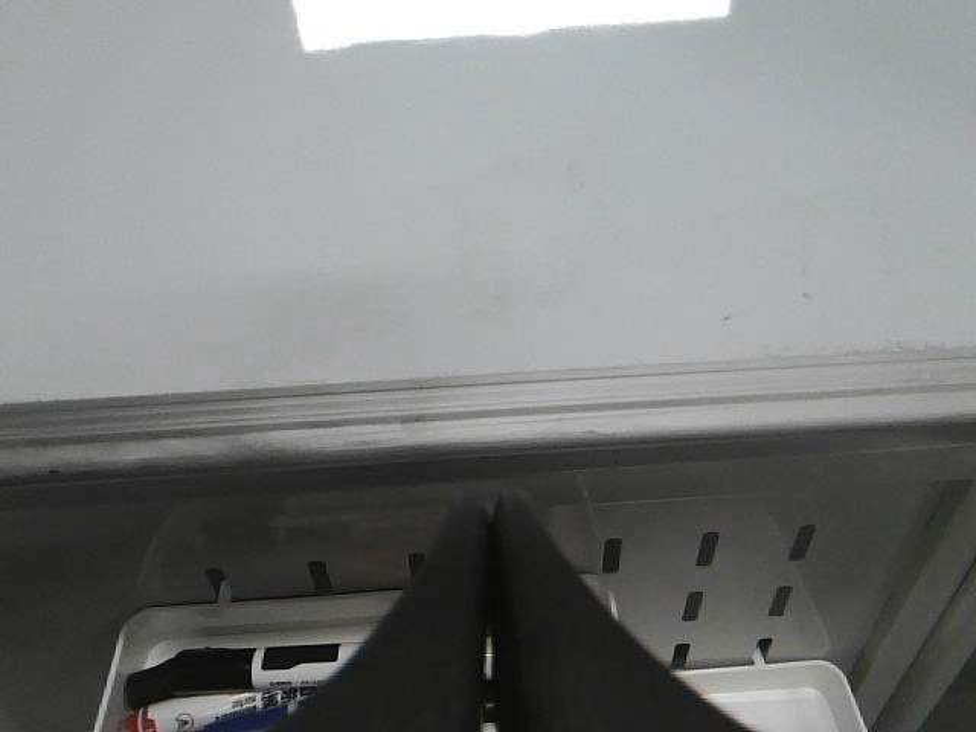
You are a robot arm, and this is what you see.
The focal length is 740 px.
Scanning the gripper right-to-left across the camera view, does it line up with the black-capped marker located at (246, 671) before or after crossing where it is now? after
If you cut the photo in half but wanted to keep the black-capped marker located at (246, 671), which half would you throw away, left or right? right
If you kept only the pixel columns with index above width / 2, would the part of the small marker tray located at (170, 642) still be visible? no
